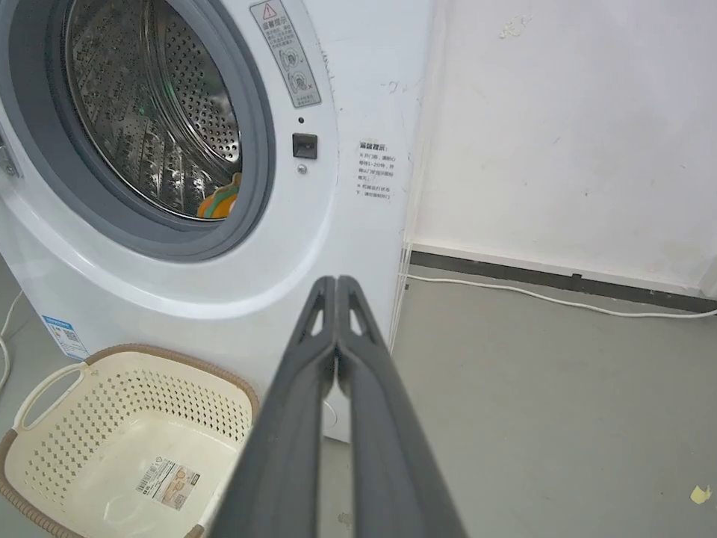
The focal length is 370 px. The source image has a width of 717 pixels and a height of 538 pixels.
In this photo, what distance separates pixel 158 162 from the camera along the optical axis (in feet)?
1.704

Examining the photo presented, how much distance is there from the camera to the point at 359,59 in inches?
10.22

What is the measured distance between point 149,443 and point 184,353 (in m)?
0.180

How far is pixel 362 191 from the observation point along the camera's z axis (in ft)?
1.045

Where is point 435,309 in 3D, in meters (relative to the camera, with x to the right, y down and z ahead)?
(0.175, 0.094, 0.865)

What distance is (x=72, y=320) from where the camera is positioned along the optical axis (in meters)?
0.574

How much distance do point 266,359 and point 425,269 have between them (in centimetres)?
58.1

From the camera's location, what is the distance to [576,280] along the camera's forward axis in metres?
0.900

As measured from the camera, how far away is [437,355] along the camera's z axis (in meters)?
0.762

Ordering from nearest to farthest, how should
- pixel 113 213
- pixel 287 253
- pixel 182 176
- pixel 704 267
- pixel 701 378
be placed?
pixel 287 253 → pixel 113 213 → pixel 182 176 → pixel 701 378 → pixel 704 267

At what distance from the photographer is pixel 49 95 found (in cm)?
40.3

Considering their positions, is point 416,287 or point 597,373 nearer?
point 597,373

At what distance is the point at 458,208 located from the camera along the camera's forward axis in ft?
2.877

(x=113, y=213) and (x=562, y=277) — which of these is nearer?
(x=113, y=213)

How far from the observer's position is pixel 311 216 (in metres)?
0.366

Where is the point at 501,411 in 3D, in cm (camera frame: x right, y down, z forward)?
(25.1, 25.3, 66.9)

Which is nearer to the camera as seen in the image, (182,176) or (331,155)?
(331,155)

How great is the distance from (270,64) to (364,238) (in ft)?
0.552

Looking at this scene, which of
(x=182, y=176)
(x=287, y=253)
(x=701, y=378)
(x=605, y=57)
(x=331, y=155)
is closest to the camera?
(x=331, y=155)

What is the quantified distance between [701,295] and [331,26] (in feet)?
3.307

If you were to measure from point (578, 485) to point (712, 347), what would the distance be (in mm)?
494

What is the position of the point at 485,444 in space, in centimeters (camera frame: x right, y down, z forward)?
(20.8, 29.0, 61.9)

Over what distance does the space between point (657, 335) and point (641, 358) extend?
3.71 inches
